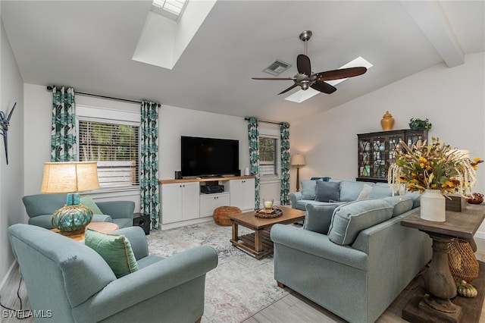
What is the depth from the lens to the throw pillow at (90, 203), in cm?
295.5
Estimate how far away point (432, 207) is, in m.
1.75
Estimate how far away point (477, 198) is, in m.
2.60
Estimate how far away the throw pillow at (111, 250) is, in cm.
130.8
